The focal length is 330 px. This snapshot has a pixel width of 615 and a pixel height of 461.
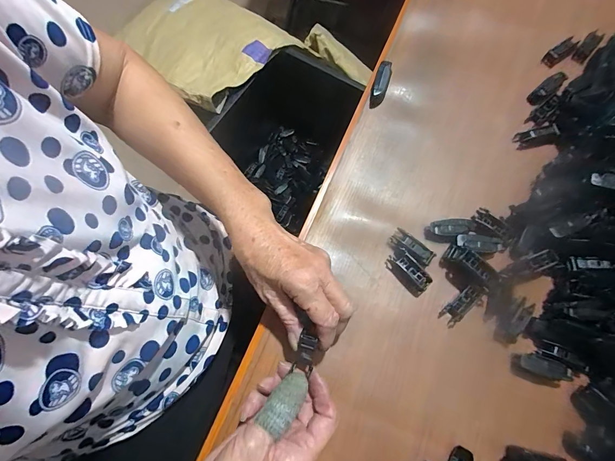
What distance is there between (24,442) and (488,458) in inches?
15.10

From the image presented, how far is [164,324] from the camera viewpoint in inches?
12.72

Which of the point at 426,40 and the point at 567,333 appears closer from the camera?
the point at 567,333

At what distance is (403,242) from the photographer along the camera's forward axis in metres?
0.35

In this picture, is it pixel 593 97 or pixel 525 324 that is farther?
pixel 593 97

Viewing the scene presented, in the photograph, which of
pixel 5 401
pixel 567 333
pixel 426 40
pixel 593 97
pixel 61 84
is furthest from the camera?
pixel 426 40

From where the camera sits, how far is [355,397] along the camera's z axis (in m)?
0.31

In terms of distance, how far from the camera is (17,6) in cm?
21.1

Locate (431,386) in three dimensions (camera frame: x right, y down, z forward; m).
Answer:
(0.122, 0.154, 0.324)

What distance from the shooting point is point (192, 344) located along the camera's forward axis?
0.38 m

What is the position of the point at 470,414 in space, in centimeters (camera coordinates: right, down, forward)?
(15.6, 17.7, 31.4)

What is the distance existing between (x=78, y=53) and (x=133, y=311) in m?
0.22

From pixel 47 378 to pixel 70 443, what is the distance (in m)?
0.16

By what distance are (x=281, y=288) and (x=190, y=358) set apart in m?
0.19

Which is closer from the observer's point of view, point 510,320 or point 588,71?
point 510,320

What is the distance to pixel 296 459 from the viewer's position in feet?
0.79

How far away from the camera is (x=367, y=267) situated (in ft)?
1.16

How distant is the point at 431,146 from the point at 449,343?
0.23 m

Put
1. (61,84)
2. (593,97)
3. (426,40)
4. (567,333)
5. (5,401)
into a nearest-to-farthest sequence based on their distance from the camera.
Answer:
(5,401) < (61,84) < (567,333) < (593,97) < (426,40)

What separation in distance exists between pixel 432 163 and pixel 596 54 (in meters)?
0.29

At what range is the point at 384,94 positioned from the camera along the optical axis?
16.06 inches

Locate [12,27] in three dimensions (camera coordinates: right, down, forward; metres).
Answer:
(-0.190, -0.131, 0.211)

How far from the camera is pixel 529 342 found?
329 mm
